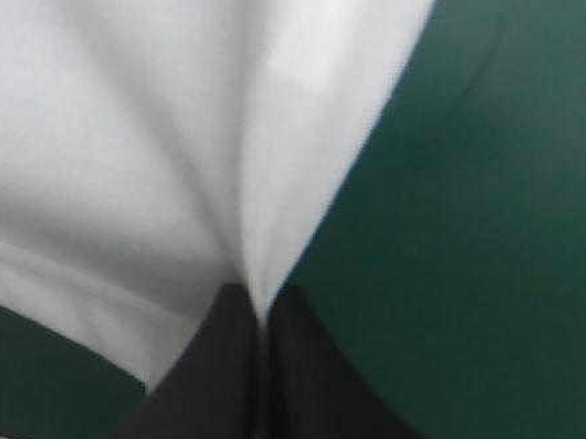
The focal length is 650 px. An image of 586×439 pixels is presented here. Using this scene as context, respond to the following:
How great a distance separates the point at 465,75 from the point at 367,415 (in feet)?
0.33

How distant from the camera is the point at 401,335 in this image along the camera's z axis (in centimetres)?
18.3

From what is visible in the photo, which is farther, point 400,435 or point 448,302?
point 448,302

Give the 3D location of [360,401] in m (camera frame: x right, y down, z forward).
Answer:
(0.008, 0.022, 0.084)

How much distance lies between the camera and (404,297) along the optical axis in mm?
178

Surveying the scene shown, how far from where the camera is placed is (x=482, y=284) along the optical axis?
0.18 m

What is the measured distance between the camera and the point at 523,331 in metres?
0.18

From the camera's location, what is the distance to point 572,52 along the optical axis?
15.4cm

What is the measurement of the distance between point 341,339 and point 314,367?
0.09m

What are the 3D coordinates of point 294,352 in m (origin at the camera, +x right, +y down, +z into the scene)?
(0.000, 0.019, 0.095)

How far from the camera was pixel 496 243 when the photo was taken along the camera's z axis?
0.17 metres

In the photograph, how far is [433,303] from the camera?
0.18 metres

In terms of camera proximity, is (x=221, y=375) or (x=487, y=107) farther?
(x=487, y=107)

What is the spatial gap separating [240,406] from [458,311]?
0.358ft

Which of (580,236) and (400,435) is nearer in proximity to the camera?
(400,435)

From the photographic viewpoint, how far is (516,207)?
0.17 m

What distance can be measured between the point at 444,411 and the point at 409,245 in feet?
0.17
